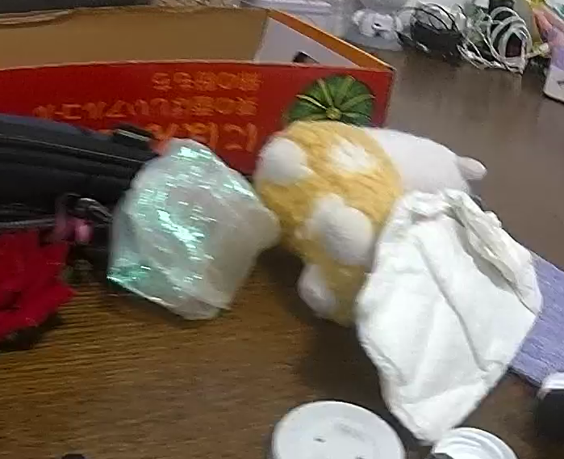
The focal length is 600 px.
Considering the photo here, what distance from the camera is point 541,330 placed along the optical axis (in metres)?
0.253

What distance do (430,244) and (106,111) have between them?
0.624 ft

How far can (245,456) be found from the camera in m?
0.178

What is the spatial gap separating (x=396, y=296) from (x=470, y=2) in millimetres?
904

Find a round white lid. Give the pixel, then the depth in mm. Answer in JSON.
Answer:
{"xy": [336, 457], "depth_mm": 171}

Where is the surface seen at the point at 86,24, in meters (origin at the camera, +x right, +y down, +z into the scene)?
(-0.167, -0.184, 0.490)

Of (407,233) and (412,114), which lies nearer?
(407,233)

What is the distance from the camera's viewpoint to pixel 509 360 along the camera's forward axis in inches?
8.92

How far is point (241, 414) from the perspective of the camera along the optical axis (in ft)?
0.636

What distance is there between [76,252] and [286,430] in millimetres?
117

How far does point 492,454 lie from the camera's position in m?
0.177

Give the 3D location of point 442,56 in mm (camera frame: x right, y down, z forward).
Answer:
(241, -264, 864)

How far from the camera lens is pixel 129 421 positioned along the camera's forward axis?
18.4cm

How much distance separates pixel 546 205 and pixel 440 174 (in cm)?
16.3

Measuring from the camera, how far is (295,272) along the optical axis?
0.275 metres

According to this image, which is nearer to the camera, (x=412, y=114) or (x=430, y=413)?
(x=430, y=413)

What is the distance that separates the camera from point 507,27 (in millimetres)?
882

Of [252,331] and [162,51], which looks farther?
[162,51]
